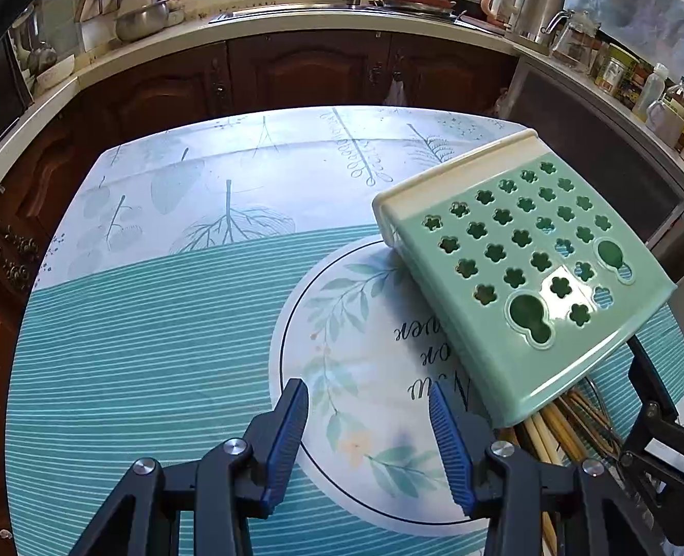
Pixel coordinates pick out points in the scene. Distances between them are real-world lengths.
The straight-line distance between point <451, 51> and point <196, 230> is 73 centimeters.
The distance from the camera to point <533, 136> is 16 centimeters.
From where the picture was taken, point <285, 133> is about 31 centimeters away.
